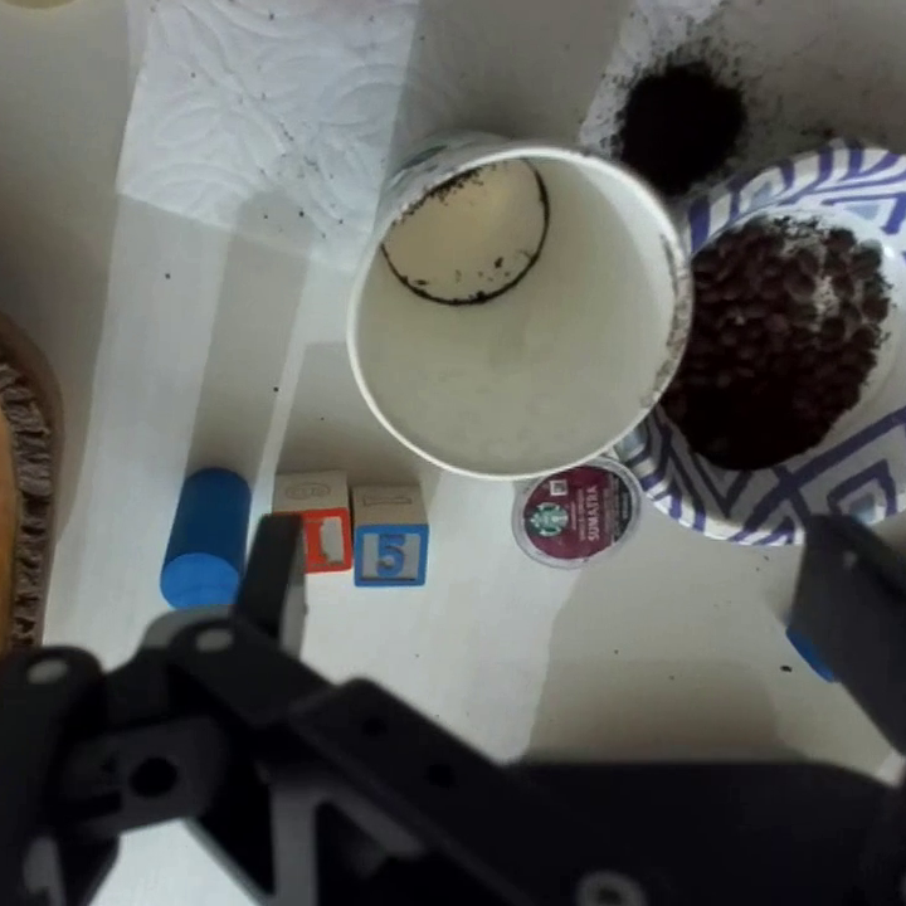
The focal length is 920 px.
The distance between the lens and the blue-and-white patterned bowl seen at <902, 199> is 0.312m.
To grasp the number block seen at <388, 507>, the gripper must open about 0.029m.
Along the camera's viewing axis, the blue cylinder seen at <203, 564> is 0.331m out.
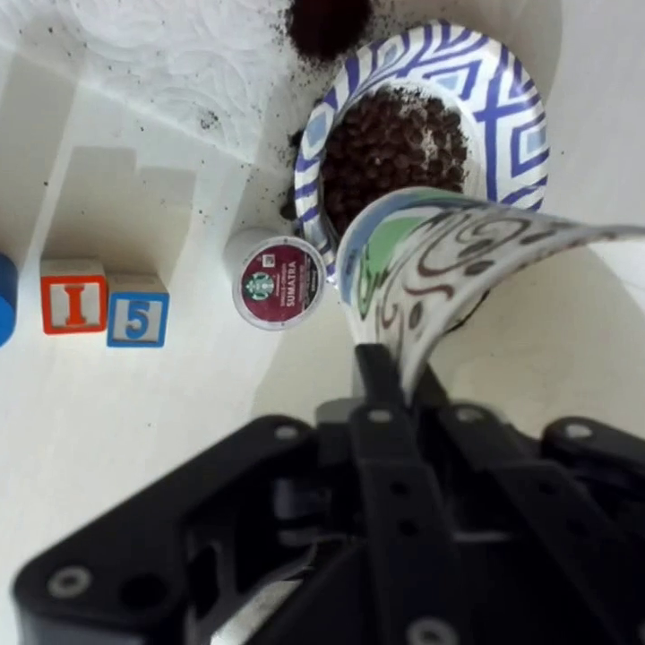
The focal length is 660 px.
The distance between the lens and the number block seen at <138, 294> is 0.322m.
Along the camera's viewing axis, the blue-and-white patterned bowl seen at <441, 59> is 0.330m out.
